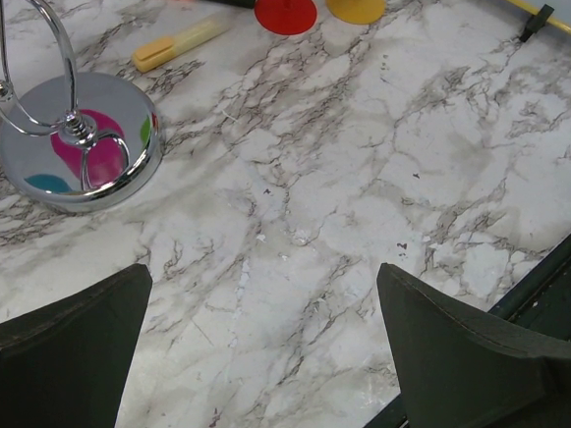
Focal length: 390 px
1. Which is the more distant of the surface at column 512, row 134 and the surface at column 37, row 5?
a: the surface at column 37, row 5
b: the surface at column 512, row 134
b
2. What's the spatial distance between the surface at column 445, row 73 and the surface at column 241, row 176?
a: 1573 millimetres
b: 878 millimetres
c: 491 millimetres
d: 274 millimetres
d
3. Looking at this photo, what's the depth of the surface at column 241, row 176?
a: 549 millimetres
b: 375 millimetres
b
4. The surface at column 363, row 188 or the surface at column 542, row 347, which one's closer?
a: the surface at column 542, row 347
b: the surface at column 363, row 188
a
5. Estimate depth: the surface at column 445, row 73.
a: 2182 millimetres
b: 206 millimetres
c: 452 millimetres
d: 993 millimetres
c
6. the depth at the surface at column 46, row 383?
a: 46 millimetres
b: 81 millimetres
b
